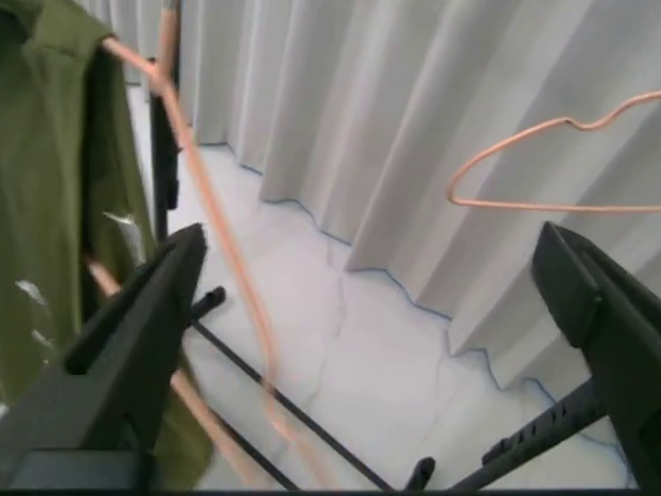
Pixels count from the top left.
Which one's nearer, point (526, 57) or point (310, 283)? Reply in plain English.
That would be point (526, 57).
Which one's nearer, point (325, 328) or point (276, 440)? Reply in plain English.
That would be point (276, 440).
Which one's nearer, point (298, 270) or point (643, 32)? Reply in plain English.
That would be point (643, 32).
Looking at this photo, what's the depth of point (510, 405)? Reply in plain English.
Approximately 128 cm.
